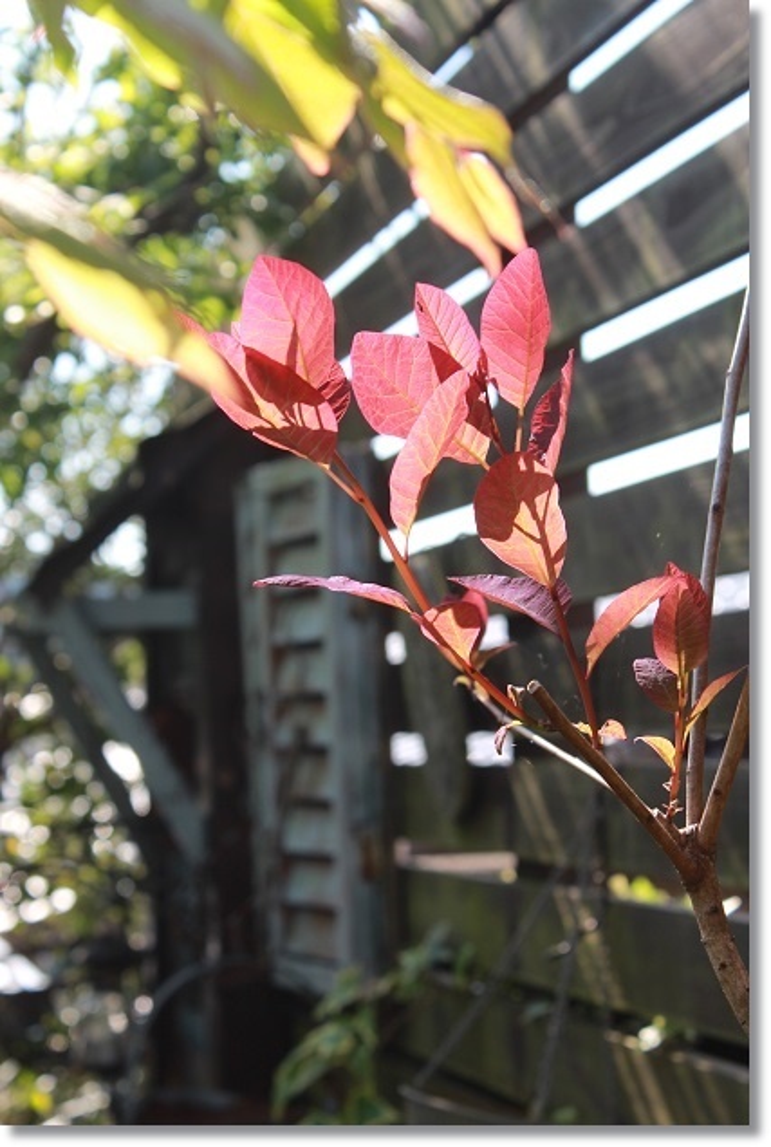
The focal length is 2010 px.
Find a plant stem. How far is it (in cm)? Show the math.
Pixel: (715, 544)
Endpoints: (687, 822), (748, 288)
Apparent span = √((748 - 687)² + (822 - 288)²) = 537 px
Physical span ≈ 22.5 cm
Distance = focal length × physical span / apparent span = 2010 × 22.5 / 537 = 84.2 cm
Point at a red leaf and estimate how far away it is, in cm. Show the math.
Pixel: (427, 448)
Endpoints: (394, 524), (463, 371)
Apparent span = √((463 - 394)² + (524 - 371)²) = 168 px
Physical span ≈ 6.6 cm
Distance = focal length × physical span / apparent span = 2010 × 6.6 / 168 = 79.0 cm
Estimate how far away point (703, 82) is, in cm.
113.4
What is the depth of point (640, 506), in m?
1.178
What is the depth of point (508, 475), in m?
0.774
